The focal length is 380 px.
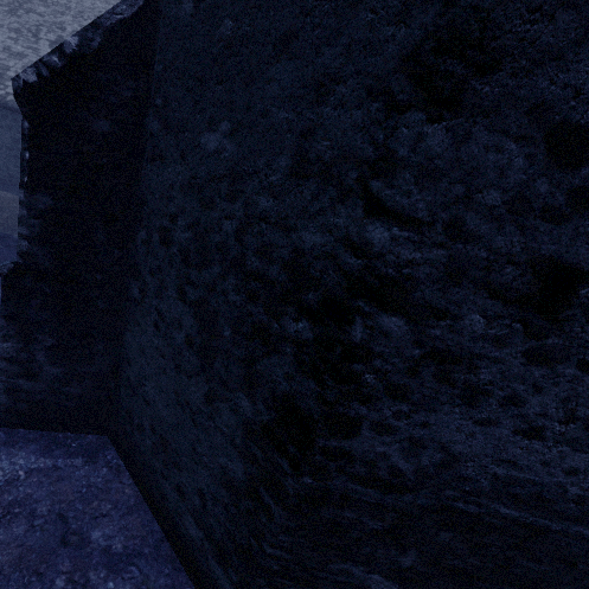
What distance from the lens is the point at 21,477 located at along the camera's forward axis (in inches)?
163

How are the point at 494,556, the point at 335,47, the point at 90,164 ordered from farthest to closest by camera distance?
the point at 90,164
the point at 494,556
the point at 335,47

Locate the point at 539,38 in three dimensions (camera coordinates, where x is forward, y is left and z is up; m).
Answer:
(1.70, -1.01, 1.05)

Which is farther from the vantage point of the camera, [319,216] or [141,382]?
[141,382]

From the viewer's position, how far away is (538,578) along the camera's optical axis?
2.68 meters

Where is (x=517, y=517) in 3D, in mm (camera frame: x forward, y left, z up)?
(2505, -1491, -1502)

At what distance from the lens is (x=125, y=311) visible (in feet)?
14.3

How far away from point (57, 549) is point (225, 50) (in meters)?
4.79

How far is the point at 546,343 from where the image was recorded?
6.92 feet

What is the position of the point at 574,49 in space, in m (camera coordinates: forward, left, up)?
(1.70, -1.15, 1.00)

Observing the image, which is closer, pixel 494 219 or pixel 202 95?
pixel 494 219

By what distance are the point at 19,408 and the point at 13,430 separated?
14.1 inches

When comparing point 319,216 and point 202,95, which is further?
point 202,95

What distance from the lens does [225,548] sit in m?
3.20

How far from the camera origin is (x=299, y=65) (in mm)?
2384

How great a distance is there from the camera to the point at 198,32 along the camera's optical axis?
121 inches

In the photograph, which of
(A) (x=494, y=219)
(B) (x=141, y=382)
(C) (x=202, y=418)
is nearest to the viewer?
(A) (x=494, y=219)

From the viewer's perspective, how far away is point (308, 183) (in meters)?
2.37

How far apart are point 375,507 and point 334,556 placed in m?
0.59

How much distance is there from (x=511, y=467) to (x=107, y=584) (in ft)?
12.4

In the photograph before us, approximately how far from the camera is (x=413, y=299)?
209 centimetres

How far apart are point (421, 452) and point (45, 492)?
13.8 feet

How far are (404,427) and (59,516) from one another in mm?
3939
